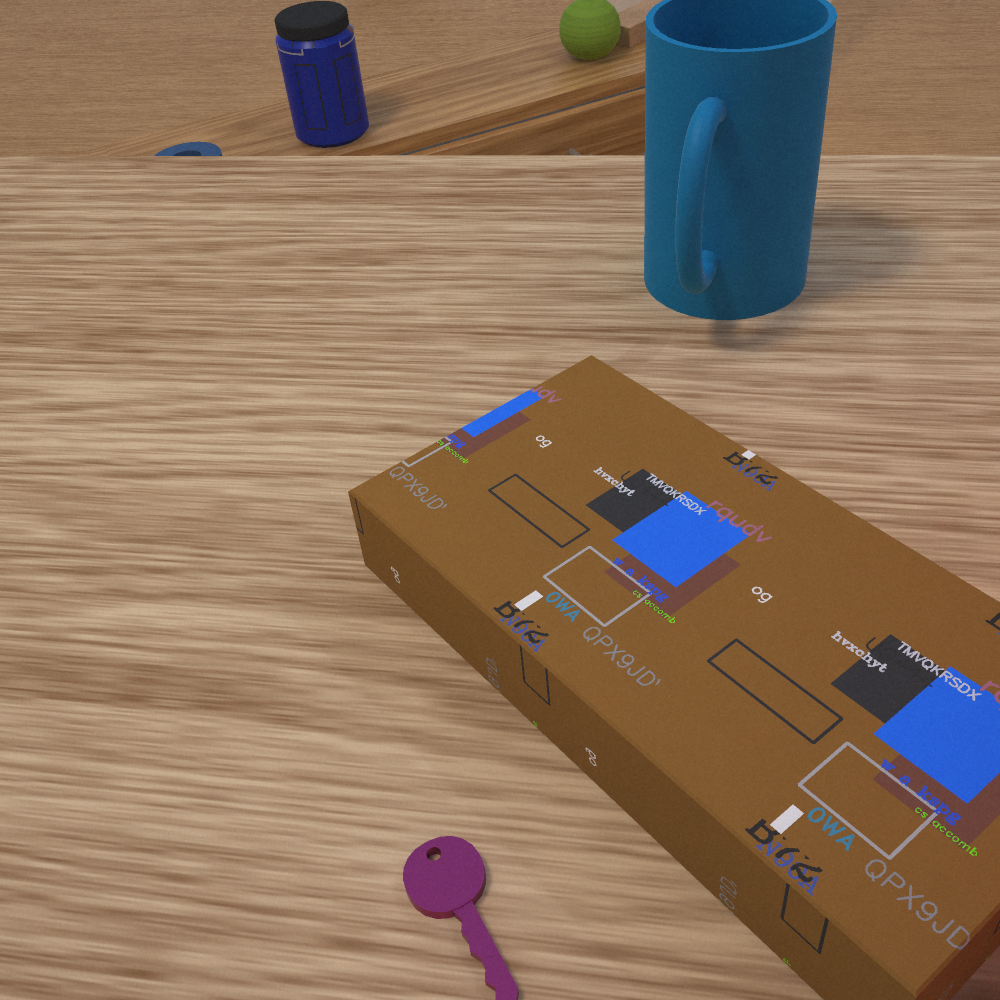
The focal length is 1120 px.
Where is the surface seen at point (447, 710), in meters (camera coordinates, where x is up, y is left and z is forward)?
(-0.064, 0.016, 0.340)

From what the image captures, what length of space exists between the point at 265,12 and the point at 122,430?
301.7cm

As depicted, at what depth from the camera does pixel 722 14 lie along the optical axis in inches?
18.17

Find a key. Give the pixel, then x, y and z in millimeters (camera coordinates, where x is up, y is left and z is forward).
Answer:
(457,899), at (-104, 11, 290)

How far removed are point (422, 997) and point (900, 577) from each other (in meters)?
0.171

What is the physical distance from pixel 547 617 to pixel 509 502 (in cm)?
5.0

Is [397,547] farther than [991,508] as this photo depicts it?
No

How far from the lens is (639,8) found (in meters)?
1.310

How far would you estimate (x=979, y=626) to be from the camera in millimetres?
302

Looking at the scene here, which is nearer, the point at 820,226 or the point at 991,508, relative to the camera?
the point at 991,508

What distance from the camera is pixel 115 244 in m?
0.576

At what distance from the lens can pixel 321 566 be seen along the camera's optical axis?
1.280ft

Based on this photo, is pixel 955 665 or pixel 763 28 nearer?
pixel 955 665

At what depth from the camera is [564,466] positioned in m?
0.364

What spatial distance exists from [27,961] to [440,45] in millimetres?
2836

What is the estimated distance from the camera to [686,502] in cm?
34.7

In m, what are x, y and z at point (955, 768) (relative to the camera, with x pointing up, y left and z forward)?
(-0.065, -0.110, 0.270)

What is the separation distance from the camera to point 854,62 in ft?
8.343
